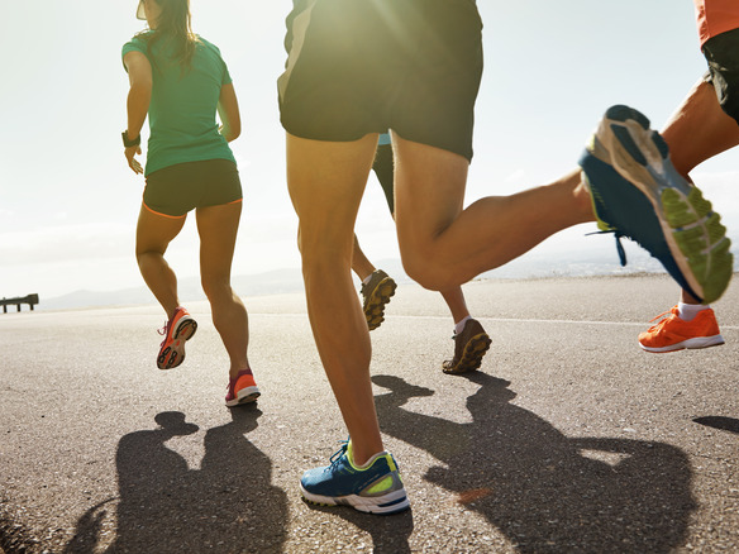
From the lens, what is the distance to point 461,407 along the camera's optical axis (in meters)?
2.60

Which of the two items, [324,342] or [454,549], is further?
[324,342]

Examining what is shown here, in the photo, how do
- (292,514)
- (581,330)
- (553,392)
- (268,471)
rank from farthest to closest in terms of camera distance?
(581,330) > (553,392) > (268,471) > (292,514)

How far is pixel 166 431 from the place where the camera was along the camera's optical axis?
8.72 ft

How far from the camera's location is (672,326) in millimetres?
2365

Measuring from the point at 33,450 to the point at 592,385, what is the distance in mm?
2559

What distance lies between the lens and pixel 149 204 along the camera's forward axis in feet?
10.1

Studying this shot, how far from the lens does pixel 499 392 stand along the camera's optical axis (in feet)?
9.24

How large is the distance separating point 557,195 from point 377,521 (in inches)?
39.2

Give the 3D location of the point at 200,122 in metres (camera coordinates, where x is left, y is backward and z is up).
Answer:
(0.91, -3.14, 0.83)

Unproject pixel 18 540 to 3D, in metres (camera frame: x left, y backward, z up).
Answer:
(0.98, -1.64, -0.74)

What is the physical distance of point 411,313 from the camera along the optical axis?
6820mm

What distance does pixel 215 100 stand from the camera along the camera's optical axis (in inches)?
129

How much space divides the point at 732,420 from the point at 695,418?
0.12 m

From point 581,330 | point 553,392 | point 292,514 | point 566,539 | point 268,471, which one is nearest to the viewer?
point 566,539

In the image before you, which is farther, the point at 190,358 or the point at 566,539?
the point at 190,358

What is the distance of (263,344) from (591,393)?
318 centimetres

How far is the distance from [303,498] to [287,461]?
358 millimetres

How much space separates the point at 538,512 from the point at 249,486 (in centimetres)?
91

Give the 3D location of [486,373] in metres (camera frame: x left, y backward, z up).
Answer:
(-0.67, -3.29, -0.55)

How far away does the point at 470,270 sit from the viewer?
1.67 metres

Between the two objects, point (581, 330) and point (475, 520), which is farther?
point (581, 330)

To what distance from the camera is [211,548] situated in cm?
148
